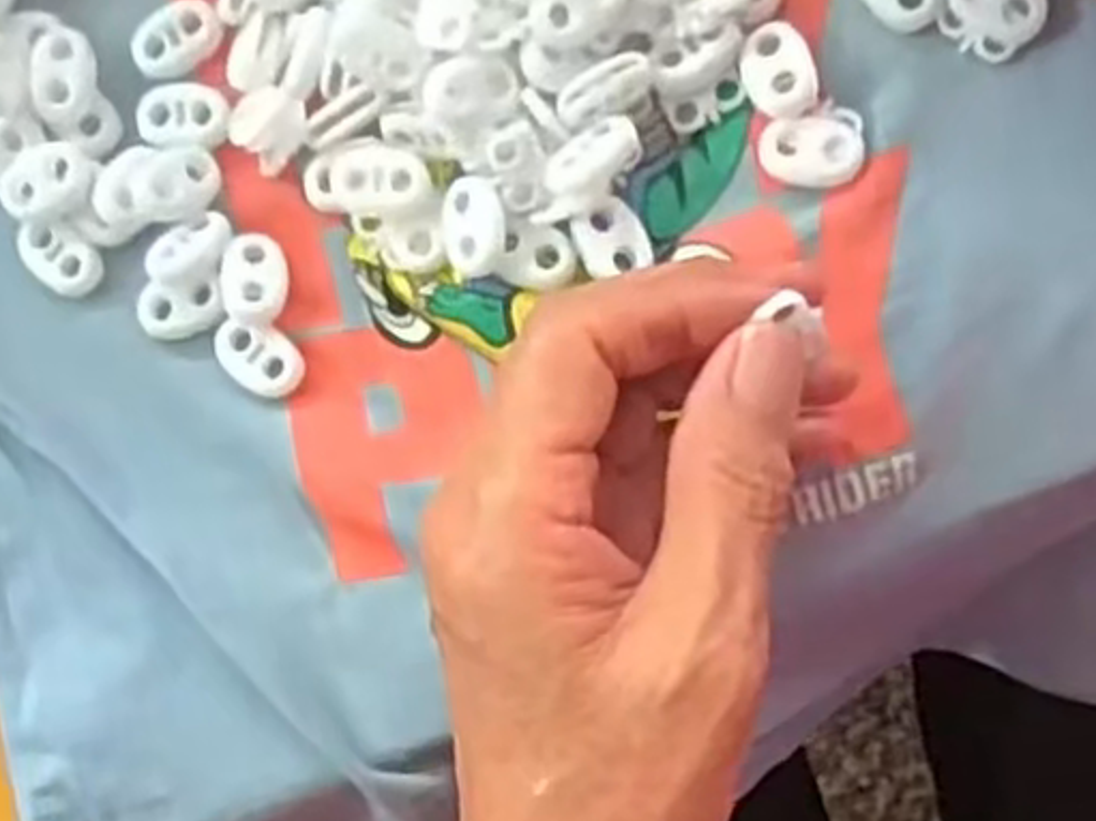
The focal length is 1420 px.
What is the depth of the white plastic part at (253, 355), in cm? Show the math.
Endpoints: (216, 359), (304, 360)
Real size ≈ 2.1 cm
Size in the image = √((304 - 216)² + (360 - 359)²) = 88 px
Distance from the camera = focal length · real size / size in the image = 1420 · 2.1 / 88 = 33.9 cm
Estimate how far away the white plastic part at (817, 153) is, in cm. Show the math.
Endpoints: (754, 146), (865, 146)
Real size ≈ 2.5 cm
Size in the image = 865 - 754 = 111 px
Distance from the camera = focal length · real size / size in the image = 1420 · 2.5 / 111 = 32.0 cm
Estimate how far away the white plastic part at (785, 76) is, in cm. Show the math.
Endpoints: (776, 20), (776, 120)
Real size ≈ 2.2 cm
Size in the image = 120 - 20 = 100 px
Distance from the camera = focal length · real size / size in the image = 1420 · 2.2 / 100 = 31.2 cm
